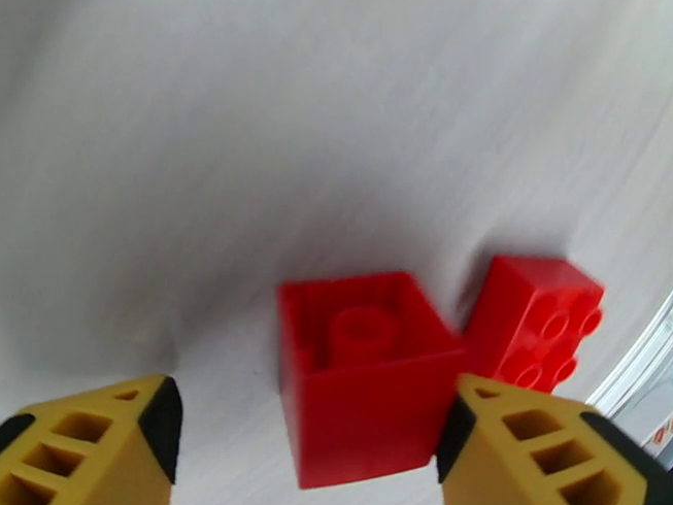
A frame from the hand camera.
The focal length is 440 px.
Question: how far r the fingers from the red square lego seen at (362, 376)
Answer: Close to 3.2 centimeters.

